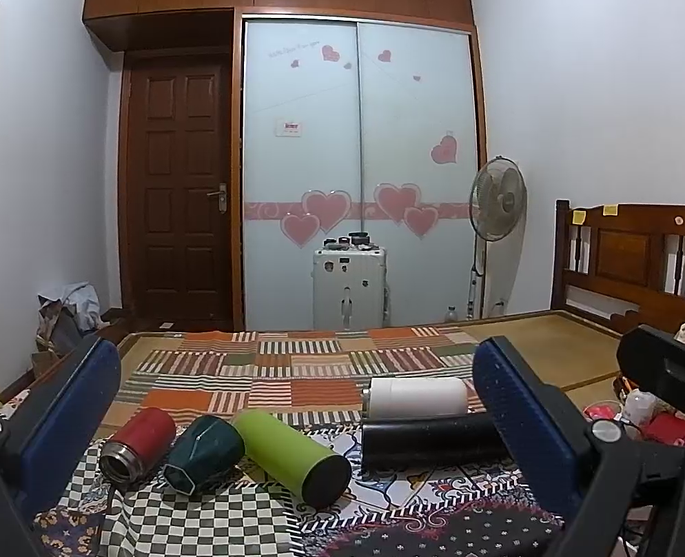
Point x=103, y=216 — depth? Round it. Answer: Around 2.7 m.
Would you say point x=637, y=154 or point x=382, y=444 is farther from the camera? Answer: Point x=637, y=154.
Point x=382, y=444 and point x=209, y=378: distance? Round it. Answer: Around 0.8 m.
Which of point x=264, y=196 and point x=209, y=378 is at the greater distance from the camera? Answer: Point x=264, y=196.
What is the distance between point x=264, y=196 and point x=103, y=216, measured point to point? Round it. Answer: Around 1.3 m.
